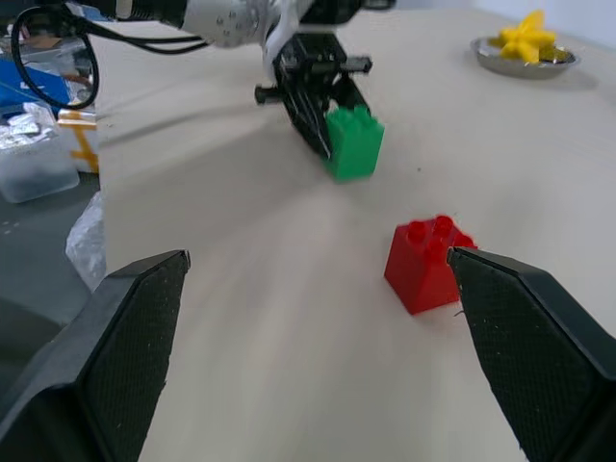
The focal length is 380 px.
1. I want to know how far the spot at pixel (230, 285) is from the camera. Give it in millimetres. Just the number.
213
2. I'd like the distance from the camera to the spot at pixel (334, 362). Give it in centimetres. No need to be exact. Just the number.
18
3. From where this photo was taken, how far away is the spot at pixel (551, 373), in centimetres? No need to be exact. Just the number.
6
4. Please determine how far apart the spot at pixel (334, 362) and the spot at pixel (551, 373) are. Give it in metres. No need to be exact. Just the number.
0.12
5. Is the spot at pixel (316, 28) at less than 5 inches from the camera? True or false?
False
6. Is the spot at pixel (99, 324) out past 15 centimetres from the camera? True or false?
False
